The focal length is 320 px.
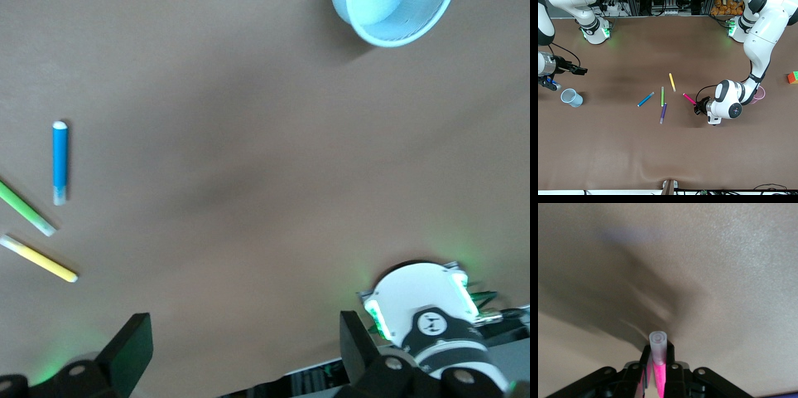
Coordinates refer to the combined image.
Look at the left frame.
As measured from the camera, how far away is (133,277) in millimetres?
578

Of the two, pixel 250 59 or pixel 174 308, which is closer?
pixel 250 59

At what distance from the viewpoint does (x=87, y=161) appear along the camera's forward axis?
446 millimetres

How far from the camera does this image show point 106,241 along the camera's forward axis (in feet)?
1.74

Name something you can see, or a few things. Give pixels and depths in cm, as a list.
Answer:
- blue marker (59,162): 43.5 cm

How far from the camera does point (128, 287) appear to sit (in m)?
0.59

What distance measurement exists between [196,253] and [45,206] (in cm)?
24.2

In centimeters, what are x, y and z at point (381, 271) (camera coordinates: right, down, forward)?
(20.9, 13.0, 58.5)

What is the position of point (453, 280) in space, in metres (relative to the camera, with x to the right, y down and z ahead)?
(0.328, 0.141, 0.559)

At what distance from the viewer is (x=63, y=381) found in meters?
0.10

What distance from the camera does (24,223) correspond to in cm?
50.5

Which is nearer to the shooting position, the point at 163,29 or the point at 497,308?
the point at 163,29

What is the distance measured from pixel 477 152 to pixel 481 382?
448 mm

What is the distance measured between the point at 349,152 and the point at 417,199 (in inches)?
5.64

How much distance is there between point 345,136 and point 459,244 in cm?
30.2

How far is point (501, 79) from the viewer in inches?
15.58

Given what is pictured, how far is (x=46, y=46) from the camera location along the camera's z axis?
364 mm

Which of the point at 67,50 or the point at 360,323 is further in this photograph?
the point at 67,50
